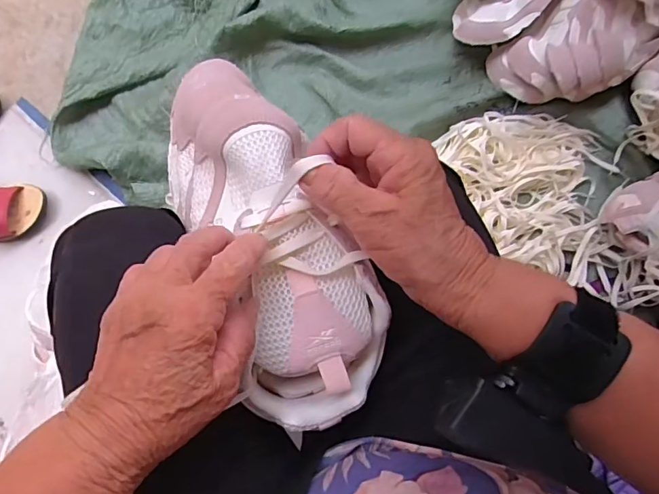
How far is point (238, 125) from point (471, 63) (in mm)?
669

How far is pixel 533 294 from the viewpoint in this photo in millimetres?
239

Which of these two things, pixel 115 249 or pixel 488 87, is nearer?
pixel 115 249

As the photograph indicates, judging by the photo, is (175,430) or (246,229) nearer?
(175,430)

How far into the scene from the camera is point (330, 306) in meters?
0.296

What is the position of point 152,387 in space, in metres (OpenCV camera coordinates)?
(-0.081, 0.064, 0.216)

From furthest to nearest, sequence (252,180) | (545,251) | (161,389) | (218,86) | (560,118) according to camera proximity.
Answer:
(560,118) → (545,251) → (218,86) → (252,180) → (161,389)

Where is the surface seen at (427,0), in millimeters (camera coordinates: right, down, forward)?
(169, -431, 855)

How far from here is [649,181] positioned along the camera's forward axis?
77.1 cm

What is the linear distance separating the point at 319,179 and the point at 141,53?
0.694 m

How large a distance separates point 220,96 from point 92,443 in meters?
0.226

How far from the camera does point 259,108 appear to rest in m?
0.309

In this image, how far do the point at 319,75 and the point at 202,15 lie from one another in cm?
22.9

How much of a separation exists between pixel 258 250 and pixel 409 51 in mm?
697

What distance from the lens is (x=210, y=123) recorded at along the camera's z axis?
0.314 m

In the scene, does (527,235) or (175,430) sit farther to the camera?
(527,235)

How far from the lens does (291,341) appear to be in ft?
0.963

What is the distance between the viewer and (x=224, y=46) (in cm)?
77.2

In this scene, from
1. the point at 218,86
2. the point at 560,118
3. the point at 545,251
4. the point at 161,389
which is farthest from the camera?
the point at 560,118

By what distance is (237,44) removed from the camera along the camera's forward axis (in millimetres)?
785

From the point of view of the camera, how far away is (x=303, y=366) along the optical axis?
29.4cm

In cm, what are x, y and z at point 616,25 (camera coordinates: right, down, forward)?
(42.1, -32.7, 74.1)

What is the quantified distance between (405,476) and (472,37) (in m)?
0.715
